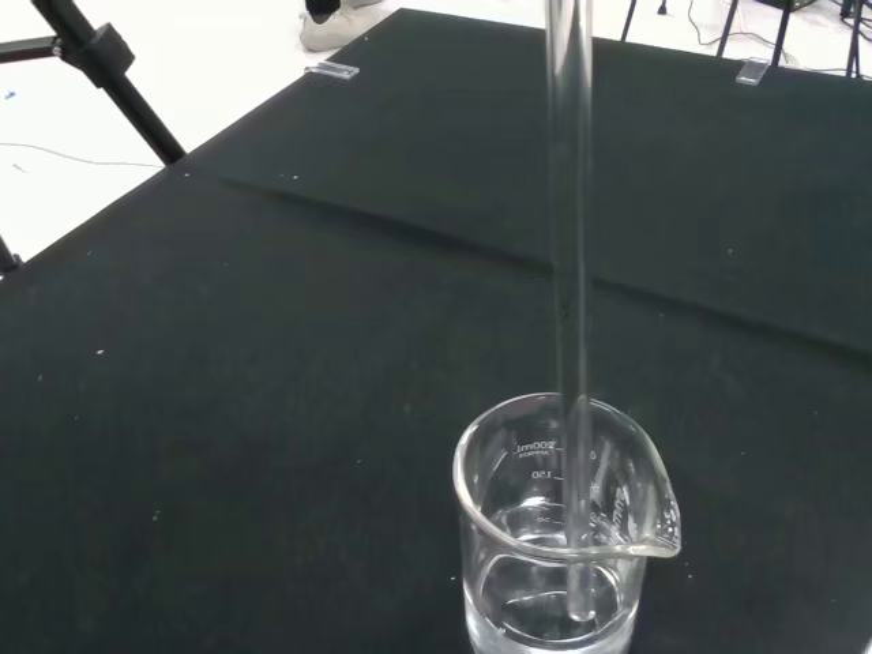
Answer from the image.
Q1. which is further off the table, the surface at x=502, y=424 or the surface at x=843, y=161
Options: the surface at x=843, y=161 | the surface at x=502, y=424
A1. the surface at x=502, y=424

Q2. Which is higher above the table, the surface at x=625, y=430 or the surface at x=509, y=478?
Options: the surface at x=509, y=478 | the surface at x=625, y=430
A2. the surface at x=625, y=430

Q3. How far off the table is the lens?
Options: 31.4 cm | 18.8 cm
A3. 31.4 cm

